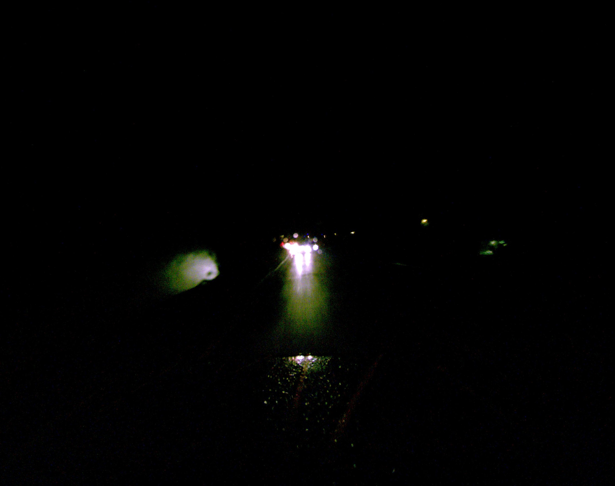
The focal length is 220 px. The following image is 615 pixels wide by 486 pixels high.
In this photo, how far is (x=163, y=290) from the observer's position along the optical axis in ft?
18.2

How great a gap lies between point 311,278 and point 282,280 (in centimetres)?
134

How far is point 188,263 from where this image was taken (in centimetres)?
725

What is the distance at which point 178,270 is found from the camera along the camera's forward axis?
21.4 feet

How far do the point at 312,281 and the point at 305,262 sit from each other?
8.59m

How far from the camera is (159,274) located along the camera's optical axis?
5488 millimetres

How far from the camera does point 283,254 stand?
29.6 metres

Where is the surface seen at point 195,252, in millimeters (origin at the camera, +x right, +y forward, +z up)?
(-4122, 7861, -256)

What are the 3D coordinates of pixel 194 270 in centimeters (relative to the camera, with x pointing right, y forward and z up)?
(-405, 767, -89)

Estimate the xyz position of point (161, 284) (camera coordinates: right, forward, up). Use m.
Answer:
(-3.79, 5.57, -1.01)

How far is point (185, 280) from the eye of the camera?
6.81m

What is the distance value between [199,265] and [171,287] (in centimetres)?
221

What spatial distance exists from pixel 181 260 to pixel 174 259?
430 millimetres

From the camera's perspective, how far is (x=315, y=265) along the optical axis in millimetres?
15041

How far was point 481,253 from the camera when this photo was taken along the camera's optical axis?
6096 centimetres

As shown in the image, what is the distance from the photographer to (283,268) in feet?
46.8
